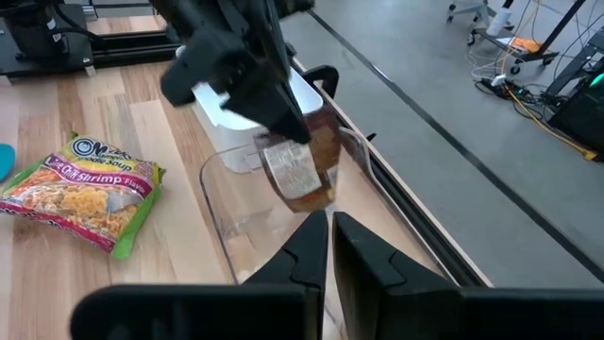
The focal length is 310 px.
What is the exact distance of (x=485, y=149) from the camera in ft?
6.488

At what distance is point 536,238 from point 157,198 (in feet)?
6.040

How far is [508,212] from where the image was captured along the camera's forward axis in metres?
1.641

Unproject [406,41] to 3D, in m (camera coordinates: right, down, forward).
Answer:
(0.996, -1.237, 2.901)

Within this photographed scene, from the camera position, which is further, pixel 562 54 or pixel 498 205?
pixel 562 54

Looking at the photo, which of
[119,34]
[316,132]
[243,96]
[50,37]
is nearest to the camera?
[243,96]

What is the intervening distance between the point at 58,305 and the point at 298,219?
9.63 inches

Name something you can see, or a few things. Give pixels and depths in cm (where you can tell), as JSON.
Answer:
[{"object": "brown-orange food packet", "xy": [307, 169], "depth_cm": 28.0}, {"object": "smaller clear container", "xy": [247, 219]}]

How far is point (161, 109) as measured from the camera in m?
0.462

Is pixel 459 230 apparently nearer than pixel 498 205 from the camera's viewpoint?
Yes

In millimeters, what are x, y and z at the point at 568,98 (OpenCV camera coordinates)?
(1901, -518, 2166)

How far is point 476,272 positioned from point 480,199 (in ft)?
5.087

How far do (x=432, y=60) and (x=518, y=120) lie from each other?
869mm

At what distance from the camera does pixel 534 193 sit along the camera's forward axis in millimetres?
1774

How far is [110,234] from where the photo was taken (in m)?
0.288

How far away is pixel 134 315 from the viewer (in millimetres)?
35

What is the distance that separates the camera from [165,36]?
0.565 m

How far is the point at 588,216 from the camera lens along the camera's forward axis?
5.606ft
